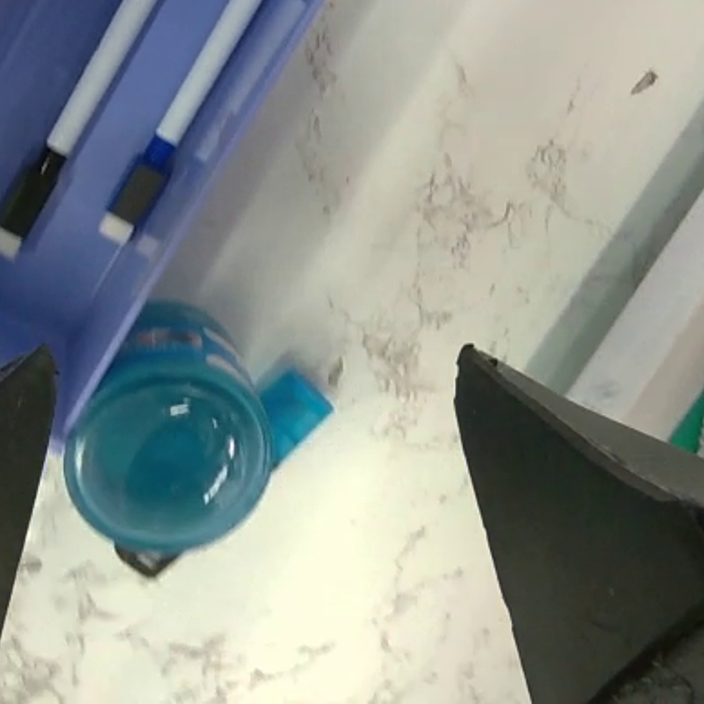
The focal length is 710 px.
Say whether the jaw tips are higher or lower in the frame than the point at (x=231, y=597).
higher
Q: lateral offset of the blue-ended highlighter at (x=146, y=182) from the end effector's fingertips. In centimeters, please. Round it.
left by 4 cm
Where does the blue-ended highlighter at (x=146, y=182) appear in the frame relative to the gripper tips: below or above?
above
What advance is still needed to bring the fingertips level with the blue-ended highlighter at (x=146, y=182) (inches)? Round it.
4 in
